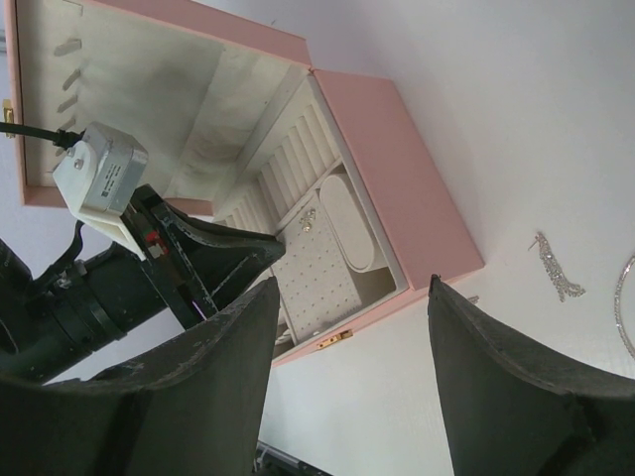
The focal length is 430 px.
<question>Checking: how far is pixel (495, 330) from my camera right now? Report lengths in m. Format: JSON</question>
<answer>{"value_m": 0.095}</answer>
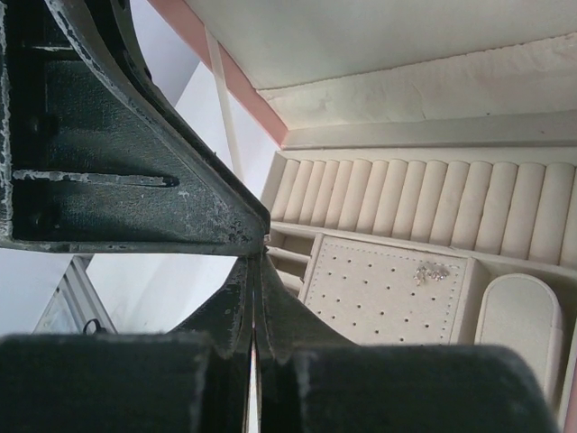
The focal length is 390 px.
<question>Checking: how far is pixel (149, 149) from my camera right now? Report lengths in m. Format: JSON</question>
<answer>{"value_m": 0.122}</answer>
